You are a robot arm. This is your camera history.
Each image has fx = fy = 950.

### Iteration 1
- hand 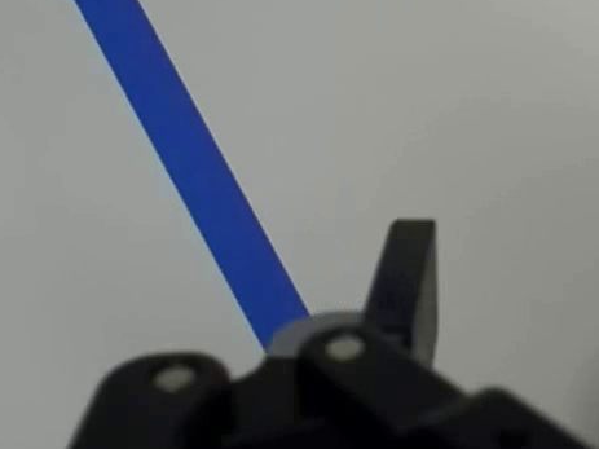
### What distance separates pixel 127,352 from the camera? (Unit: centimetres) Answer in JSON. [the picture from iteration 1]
{"answer_cm": 42.3}


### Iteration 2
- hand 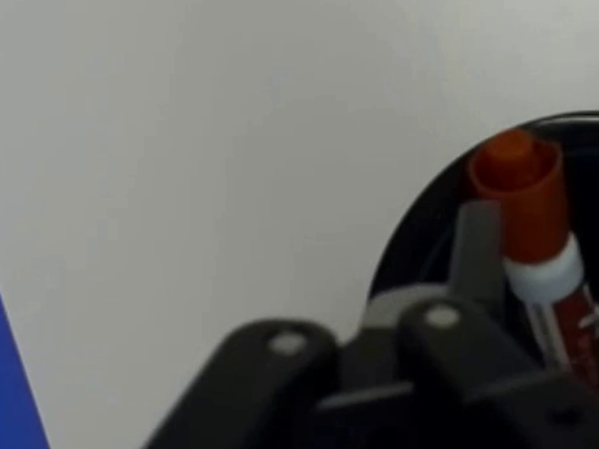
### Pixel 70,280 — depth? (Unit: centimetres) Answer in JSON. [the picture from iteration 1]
{"answer_cm": 42.9}

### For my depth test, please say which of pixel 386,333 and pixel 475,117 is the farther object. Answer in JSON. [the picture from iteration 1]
{"answer": "pixel 475,117"}

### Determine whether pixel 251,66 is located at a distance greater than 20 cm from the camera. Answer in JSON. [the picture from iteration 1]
{"answer": true}

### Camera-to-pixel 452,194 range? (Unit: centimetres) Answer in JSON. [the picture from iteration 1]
{"answer_cm": 37.6}

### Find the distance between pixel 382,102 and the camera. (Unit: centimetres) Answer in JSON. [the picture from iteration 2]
{"answer_cm": 29.7}

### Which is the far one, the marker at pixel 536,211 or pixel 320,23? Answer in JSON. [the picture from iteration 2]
{"answer": "pixel 320,23"}

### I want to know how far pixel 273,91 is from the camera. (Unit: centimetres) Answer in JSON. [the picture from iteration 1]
{"answer_cm": 39.6}

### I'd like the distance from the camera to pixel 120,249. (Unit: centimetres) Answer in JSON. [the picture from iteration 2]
{"answer_cm": 30.2}

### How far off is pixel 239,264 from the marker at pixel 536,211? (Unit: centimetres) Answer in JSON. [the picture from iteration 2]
{"answer_cm": 13.0}

